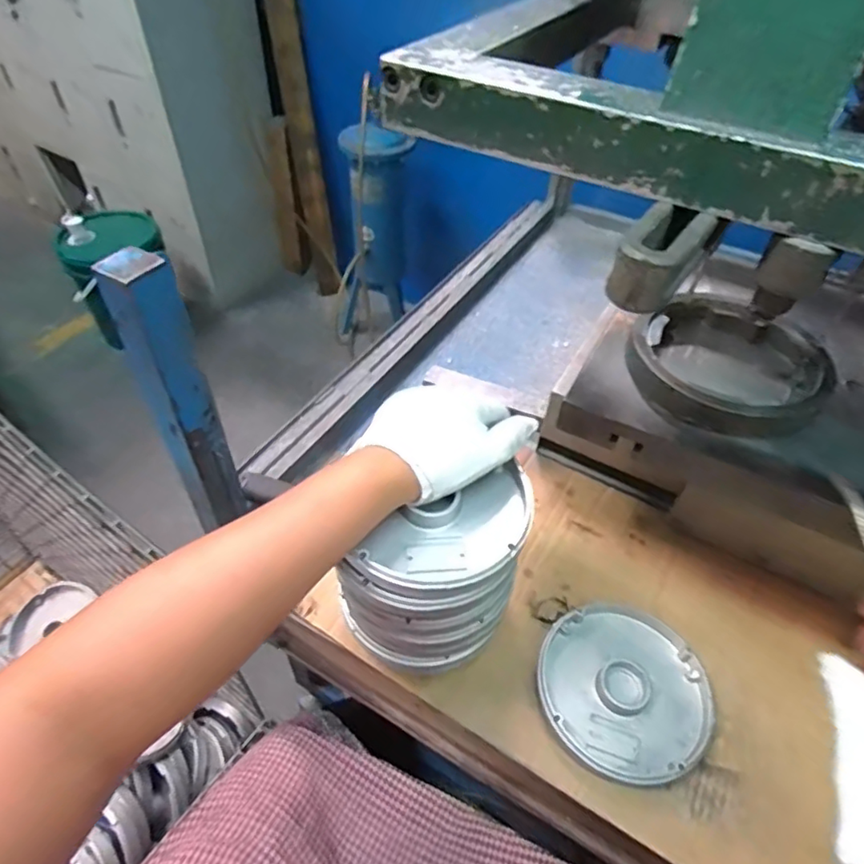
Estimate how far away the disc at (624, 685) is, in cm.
48.3
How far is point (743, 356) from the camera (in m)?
0.498
